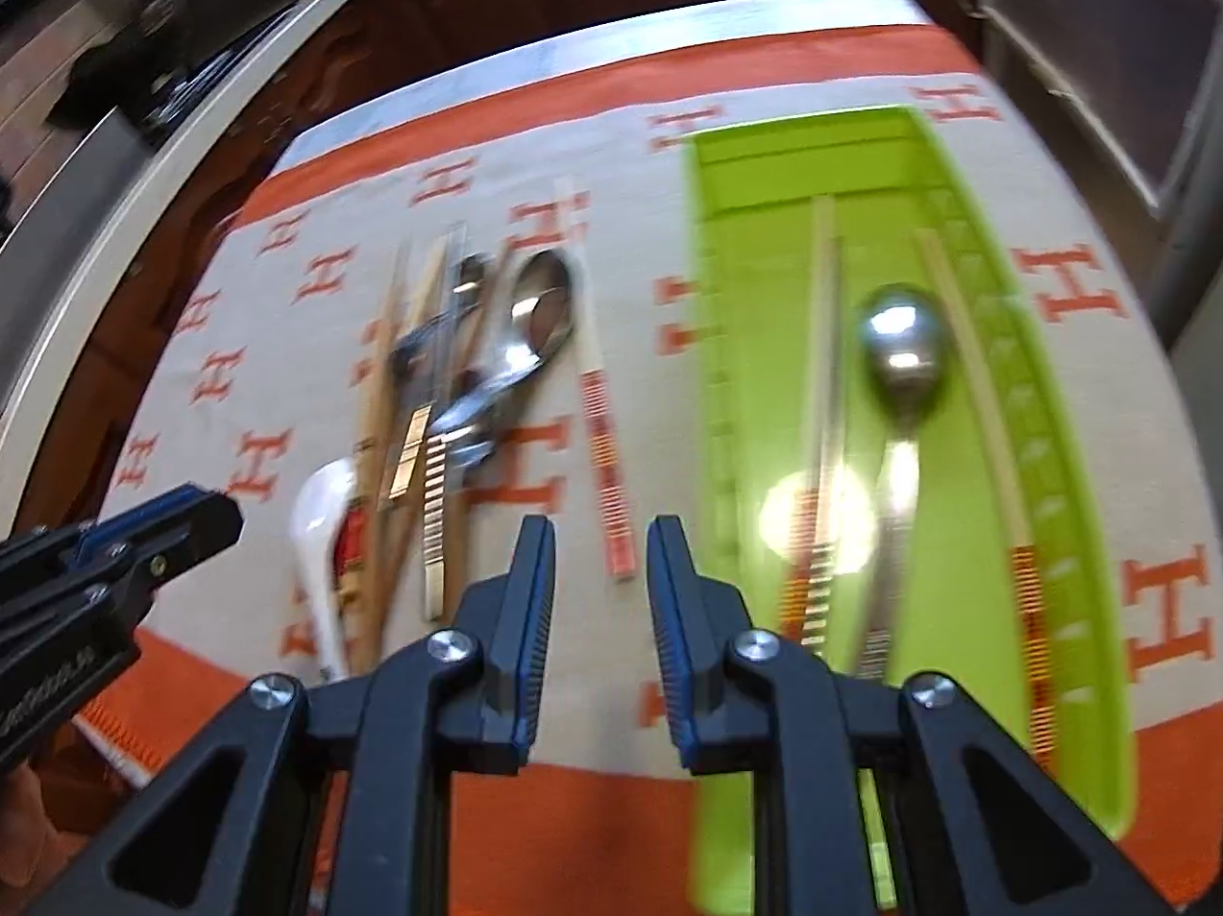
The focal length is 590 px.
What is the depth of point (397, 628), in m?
0.220
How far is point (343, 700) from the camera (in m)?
0.070
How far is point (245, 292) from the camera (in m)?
0.420
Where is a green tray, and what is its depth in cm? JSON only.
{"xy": [882, 162], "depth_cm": 25.2}
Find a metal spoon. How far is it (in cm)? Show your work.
Location: (540, 319)
Edges: (451, 466), (567, 262)
Size in pixels = √((567 - 451)² + (466 - 262)²) = 235 px
Actual size ≈ 11.2 cm
Distance from the camera = focal length × actual size / size in pixels = 590 × 11.2 / 235 = 28.1 cm
